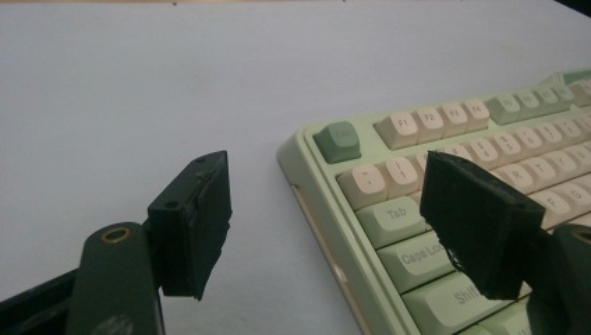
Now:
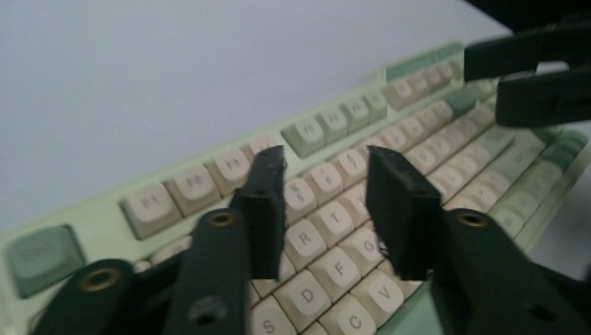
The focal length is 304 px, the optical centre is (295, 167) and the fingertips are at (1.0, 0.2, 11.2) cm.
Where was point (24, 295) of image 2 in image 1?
[329, 161]
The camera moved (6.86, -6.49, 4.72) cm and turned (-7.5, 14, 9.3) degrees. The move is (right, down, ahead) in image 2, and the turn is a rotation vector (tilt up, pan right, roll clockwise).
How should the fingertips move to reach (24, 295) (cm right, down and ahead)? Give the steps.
Match in image 1: (329, 161)
Lens distortion: small
With the camera's turn undone = (329, 161) rotated by (7.5, -14, -9.3) degrees = (250, 121)
Parallax in x = 250 - 24 = 226 px
Pixels from centre = 250 - 295 = -45 px
Depth = (focal length * move right - pixels from centre * move ahead) / parallax = (304 * 6.86 - (-45) * 4.72) / 226 = (2085.44 - (-212.4)) / 226 = 2297.84 / 226 = 10.2 cm
Right of the camera = (x - centre x) * depth / focal length = (24 - 295) * 10.2 / 304 = -9.1 cm
Down from the camera = (y - centre y) * depth / focal length = (295 - 167) * 10.2 / 304 = 4.3 cm
From the fingertips = (right, down, depth) - fingertips = (-9.1, 4.3, 10.2) - (1.0, 0.2, 11.2) = (-10.1, 4.1, -1.0) cm
Between the fingers? no
